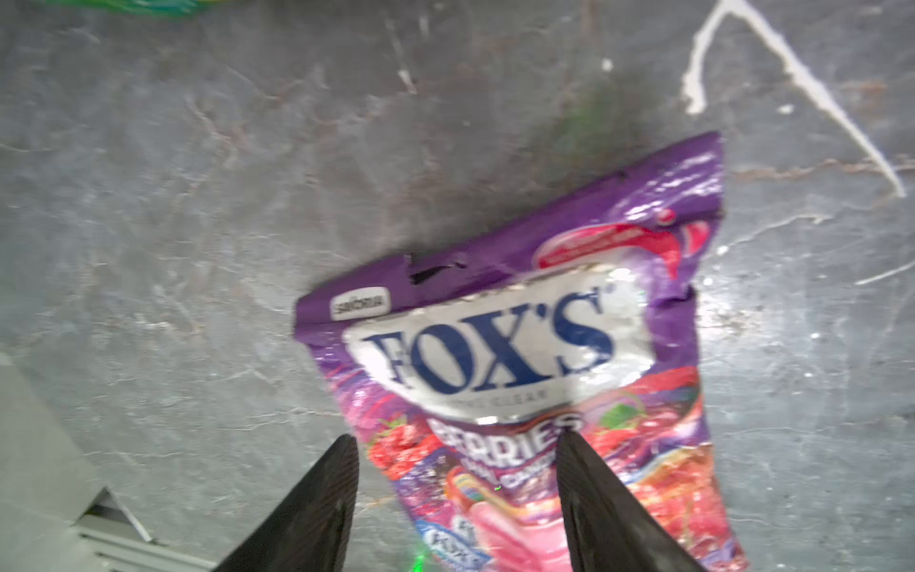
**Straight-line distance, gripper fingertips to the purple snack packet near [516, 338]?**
approximately 1.6 in

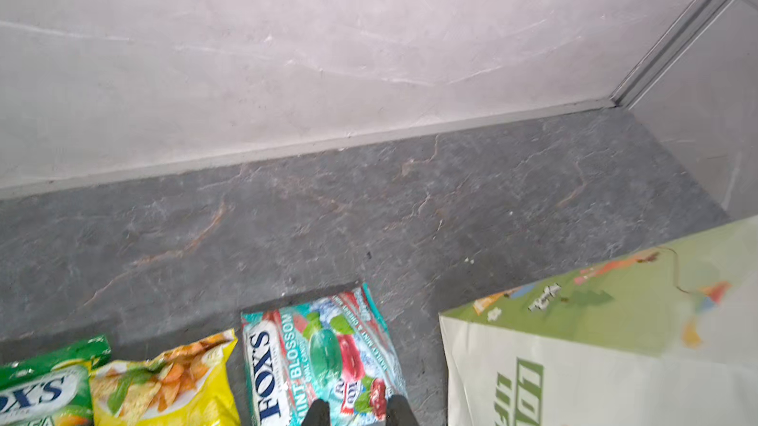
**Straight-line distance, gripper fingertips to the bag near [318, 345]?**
approximately 9.0 in

